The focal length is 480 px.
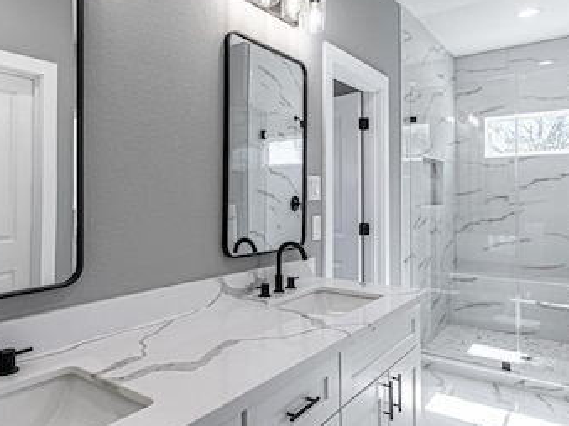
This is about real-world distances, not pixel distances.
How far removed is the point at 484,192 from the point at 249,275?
3.17 m

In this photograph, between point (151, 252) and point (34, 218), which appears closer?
point (34, 218)

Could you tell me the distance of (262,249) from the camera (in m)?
1.95

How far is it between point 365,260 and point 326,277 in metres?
0.81

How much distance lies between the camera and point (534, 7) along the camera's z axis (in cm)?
348

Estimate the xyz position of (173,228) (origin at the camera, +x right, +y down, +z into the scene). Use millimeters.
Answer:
(-355, 47, 1519)

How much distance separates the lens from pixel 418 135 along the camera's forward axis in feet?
12.1

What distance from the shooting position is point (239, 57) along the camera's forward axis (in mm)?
1770

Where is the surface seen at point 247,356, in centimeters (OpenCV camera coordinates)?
(-9, 33, 117)

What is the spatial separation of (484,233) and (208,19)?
357cm

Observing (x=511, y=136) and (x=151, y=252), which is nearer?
(x=151, y=252)

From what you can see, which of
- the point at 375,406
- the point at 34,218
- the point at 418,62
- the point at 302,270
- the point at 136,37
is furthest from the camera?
the point at 418,62

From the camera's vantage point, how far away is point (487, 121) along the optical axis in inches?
171

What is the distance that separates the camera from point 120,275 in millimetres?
1335

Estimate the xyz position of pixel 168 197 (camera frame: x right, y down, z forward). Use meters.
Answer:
(-0.37, -0.05, 1.49)

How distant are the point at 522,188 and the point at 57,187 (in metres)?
4.12

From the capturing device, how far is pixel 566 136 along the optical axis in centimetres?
418

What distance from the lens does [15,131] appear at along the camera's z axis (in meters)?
1.04

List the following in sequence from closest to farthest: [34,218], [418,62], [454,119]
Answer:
[34,218], [418,62], [454,119]

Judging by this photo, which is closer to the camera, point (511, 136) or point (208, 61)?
point (208, 61)

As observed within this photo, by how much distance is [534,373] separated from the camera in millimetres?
3476

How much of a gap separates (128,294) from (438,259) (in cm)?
334

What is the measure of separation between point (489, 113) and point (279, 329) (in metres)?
3.63
